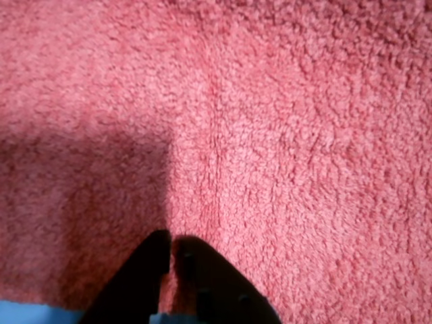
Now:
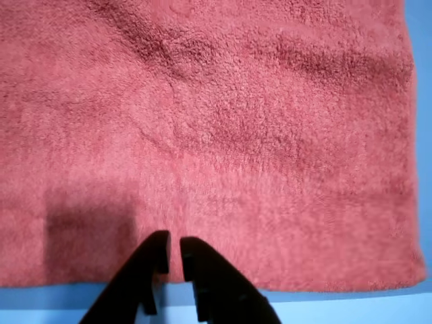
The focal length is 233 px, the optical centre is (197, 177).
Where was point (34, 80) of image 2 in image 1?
out of view
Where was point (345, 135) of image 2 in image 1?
out of view
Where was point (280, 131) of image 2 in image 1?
out of view
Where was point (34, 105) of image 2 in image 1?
out of view
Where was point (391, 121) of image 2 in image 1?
out of view
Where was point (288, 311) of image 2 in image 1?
out of view
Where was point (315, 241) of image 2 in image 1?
out of view
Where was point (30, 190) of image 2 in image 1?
out of view
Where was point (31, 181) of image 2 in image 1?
out of view
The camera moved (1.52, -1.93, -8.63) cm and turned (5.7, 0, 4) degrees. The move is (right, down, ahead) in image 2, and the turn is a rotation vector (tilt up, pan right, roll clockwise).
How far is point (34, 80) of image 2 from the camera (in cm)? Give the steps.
Same point in image 1: out of view, so can't triangulate
Depth ≈ 15.4 cm
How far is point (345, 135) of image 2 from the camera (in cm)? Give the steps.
Same point in image 1: out of view, so can't triangulate
Depth ≈ 15.5 cm
